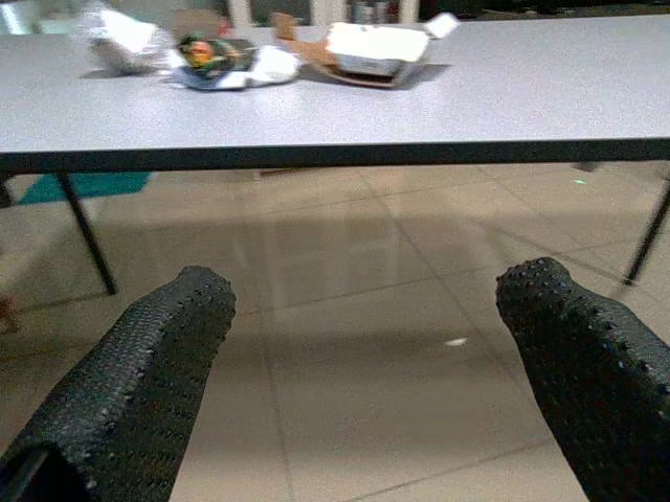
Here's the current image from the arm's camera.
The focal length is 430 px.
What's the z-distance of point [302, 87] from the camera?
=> It's 0.470m away.
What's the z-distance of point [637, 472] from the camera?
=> It's 0.062m away.
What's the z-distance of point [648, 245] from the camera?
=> It's 1.135m away.
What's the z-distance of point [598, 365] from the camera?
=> It's 0.069m away.
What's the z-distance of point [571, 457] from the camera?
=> It's 0.076m away.
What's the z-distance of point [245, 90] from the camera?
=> It's 0.462m away.
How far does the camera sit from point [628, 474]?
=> Roughly 0.063m.
